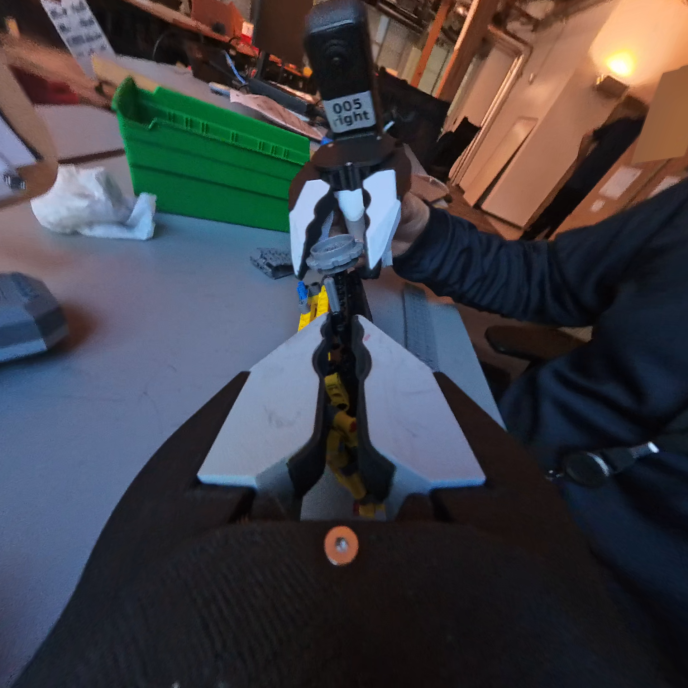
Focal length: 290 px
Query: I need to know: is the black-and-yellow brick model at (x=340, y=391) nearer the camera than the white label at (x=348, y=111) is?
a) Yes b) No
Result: a)
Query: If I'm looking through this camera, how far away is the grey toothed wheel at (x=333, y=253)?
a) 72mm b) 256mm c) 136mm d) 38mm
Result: c)
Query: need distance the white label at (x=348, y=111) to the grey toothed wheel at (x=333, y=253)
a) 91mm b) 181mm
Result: b)
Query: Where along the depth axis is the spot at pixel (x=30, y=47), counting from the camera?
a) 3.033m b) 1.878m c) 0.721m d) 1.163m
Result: a)
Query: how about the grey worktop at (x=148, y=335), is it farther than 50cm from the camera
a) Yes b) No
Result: b)
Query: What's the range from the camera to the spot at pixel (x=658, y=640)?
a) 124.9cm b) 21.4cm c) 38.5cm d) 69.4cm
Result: b)
